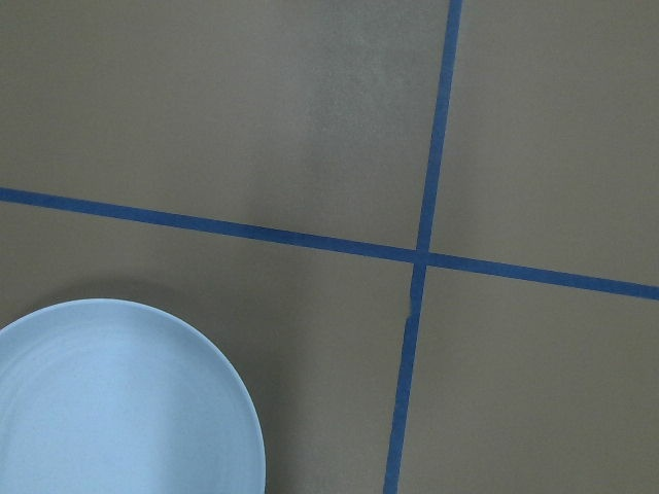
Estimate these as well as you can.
| camera-to-pixel <457, 71> distance | 36.9cm |
| range to pixel <556, 422> | 34.6cm |
| pixel <496, 247> depth | 35.7cm |
| pixel <78, 387> distance to camera | 33.9cm |
| range to pixel <301, 59> | 36.8cm |
| pixel <521, 115> camera range | 36.6cm |
| pixel <457, 71> to pixel <521, 115> dist | 6.0cm |
| Euclidean pixel <496, 247>–pixel <363, 301> | 10.8cm |
